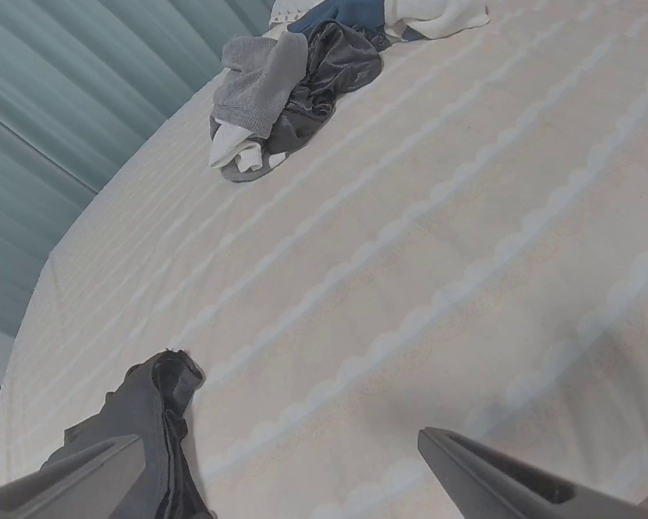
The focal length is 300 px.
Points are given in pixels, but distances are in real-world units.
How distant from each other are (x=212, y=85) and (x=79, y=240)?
77.2cm

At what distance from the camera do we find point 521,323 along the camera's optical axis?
17.0 centimetres

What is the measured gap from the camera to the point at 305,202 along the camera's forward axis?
333 mm

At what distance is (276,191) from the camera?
0.372 meters

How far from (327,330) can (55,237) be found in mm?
2057

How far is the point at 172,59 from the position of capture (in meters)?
1.201

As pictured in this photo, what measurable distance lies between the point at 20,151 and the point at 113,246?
129.9 cm

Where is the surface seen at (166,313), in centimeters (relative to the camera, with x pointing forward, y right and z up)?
(35.2, -20.2, -6.8)

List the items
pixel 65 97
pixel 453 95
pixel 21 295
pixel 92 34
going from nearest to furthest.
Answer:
pixel 453 95 < pixel 92 34 < pixel 65 97 < pixel 21 295

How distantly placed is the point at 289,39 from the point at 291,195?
241mm

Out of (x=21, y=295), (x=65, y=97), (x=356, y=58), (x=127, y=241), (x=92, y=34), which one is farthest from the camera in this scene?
(x=21, y=295)

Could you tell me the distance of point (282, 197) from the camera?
14.10 inches

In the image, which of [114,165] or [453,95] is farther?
[114,165]

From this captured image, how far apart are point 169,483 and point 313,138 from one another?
16.52 inches

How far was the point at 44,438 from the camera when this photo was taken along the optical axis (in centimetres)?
35.4

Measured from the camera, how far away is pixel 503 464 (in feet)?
0.204

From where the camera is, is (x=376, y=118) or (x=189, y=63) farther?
(x=189, y=63)

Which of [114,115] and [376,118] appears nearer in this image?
[376,118]

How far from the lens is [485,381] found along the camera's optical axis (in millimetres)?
163

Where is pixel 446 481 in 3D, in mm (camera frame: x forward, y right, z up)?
(75, 39, -65)

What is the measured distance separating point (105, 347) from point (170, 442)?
0.277m

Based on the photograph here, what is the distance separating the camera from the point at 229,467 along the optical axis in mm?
200

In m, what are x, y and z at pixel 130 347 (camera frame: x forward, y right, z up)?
(0.353, -0.265, -0.120)
